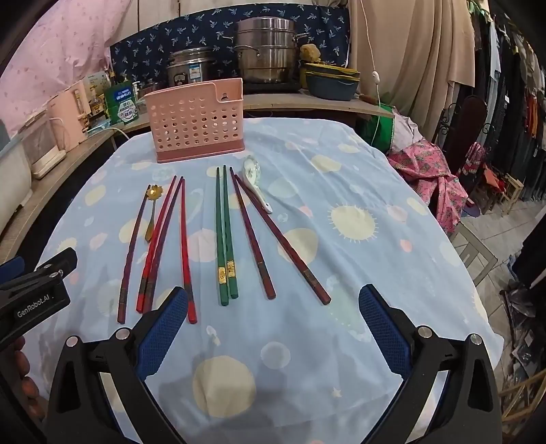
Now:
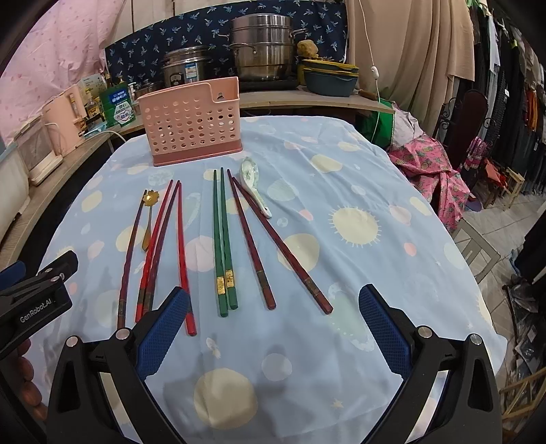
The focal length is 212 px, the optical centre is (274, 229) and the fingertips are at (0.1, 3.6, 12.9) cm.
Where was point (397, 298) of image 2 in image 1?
[394, 294]
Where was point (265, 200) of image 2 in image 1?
[266, 197]
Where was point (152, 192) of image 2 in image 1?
[155, 186]
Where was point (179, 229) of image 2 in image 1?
[182, 222]
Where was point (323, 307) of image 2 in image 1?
[321, 297]
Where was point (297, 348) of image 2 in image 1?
[296, 337]
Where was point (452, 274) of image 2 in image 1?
[447, 270]
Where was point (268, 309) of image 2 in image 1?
[267, 299]
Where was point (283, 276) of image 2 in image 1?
[282, 268]
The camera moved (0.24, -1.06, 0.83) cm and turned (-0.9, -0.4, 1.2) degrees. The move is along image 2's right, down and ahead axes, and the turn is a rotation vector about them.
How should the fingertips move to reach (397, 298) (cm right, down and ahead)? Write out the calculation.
In image 1: (394, 294)
Lens distortion: too large to triangulate
Estimated depth ≈ 18.0 cm
Right of the camera ≈ 12.5 cm
Down from the camera ≈ 6.9 cm
From the fingertips = (right, down, depth) − fingertips = (12.5, 6.9, 18.0) − (0.1, 3.6, 12.9) = (12.4, 3.3, 5.1) cm
Between the fingers? no
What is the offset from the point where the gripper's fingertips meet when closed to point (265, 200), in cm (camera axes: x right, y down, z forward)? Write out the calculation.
In image 1: (266, 197)
Lens distortion: small
Without the rotation = (266, 197) rotated by (0.9, 0.4, -1.2) degrees = (267, 194)
Shift in y = 194 − 200 = -6 px, too small to triangulate
Estimated depth ≈ 28.0 cm
Right of the camera = (x − centre x) × depth ÷ focal length = (265 − 274) × 28.0 ÷ 212 = -1.2 cm
Down from the camera = (y − centre y) × depth ÷ focal length = (200 − 229) × 28.0 ÷ 212 = -3.8 cm
From the fingertips = (right, down, depth) − fingertips = (-1.2, -3.8, 28.0) − (0.1, 3.6, 12.9) = (-1.3, -7.4, 15.1) cm
Between the fingers? no
